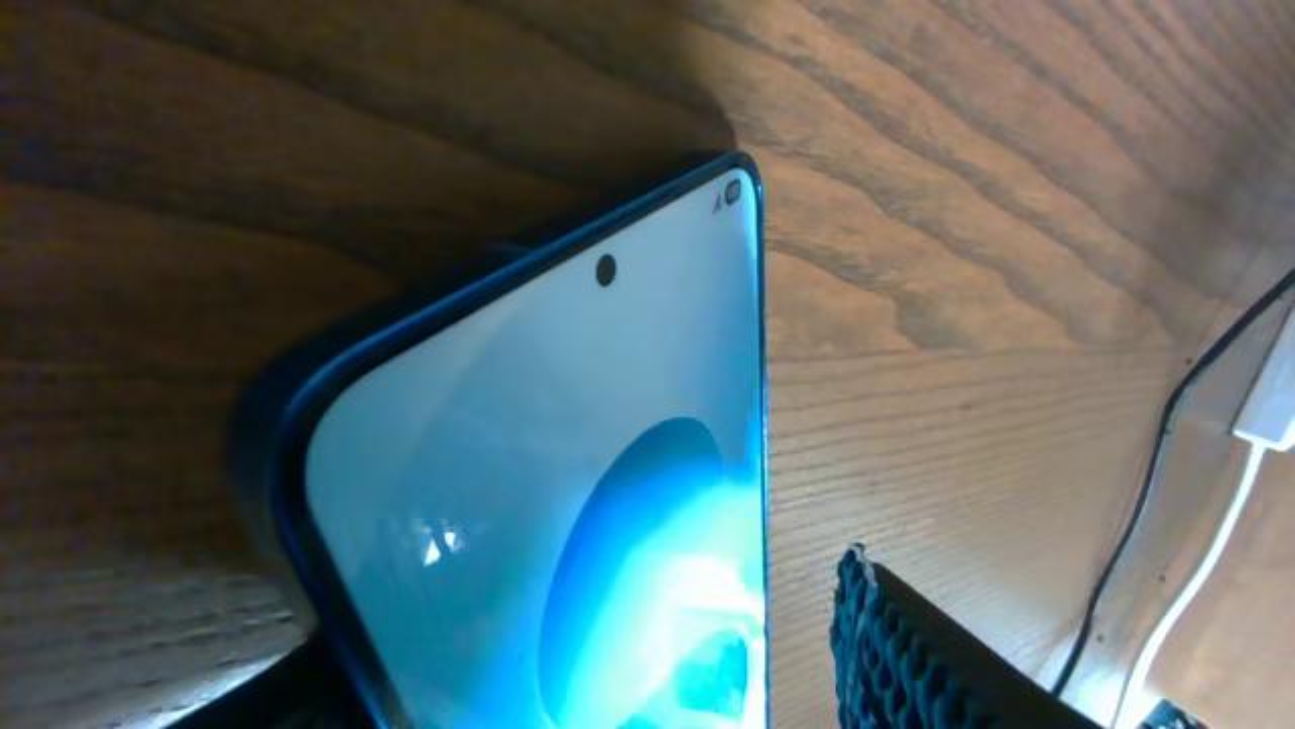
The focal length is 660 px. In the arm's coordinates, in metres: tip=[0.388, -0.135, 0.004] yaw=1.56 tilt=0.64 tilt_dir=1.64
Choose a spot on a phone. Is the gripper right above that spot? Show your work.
Phone: pixel (496, 446)
Where the gripper would land: (645, 598)
Offset right in the picture ≈ -0.020 m
Offset up in the picture ≈ 0.034 m
Picture right, in the arm's axes = (cos(yaw), sin(yaw)) = (cos(1.56), sin(1.56)) = (0.011, 1.000)
Picture up, in the arm's axes = (-sin(yaw), cos(yaw)) = (-1.000, 0.011)
Move = offset right · picture right + offset up · picture up = -0.020 · (0.011, 1.000) + 0.034 · (-1.000, 0.011) = (-0.034, -0.020) m
Target = tip + move = (0.388, -0.135) + (-0.034, -0.020) = (0.354, -0.155) m
Length of the move = √((-0.034)² + (-0.020)²) = 0.039 m
Lined up (within 0.02 m)? 0.039 ≥ 0.02, so no
